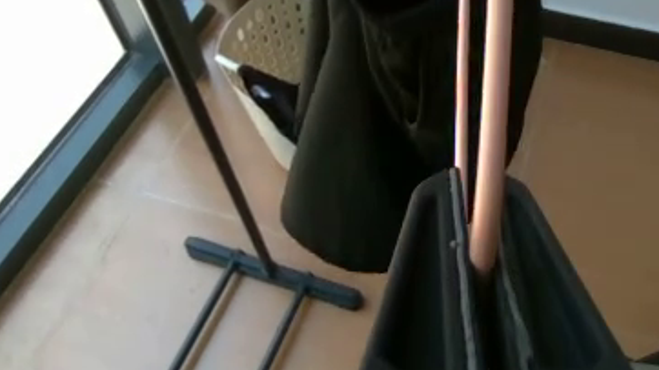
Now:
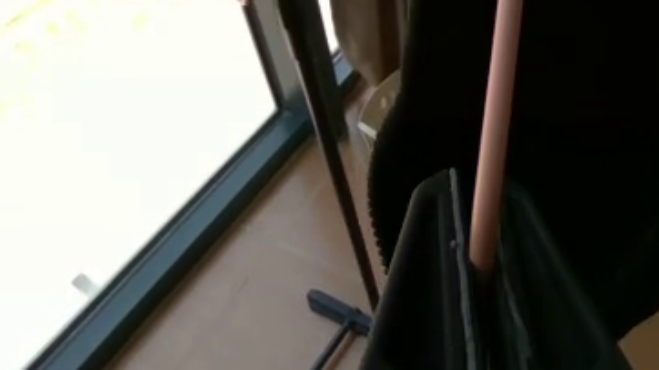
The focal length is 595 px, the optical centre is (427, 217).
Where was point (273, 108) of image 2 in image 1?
[121, 51]
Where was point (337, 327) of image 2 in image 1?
[221, 271]
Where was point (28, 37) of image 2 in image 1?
out of view
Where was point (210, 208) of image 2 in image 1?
[61, 164]
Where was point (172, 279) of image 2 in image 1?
[28, 245]
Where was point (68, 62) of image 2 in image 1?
out of view
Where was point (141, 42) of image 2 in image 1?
out of view
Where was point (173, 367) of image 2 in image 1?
[45, 335]
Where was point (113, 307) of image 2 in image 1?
out of view
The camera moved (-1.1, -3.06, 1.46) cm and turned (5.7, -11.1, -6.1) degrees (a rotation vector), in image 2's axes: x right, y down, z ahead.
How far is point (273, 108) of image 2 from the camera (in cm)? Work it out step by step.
In image 1: (121, 51)
Lens distortion: small
With the camera's turn undone = (121, 51) rotated by (-5.7, 11.1, 6.1) degrees = (274, 100)
Parallax in y = 100 - 108 = -8 px, too small to triangulate
Depth ≈ 168.6 cm
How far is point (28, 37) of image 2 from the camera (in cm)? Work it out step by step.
In image 1: out of view, so can't triangulate
Depth ≈ 110.3 cm
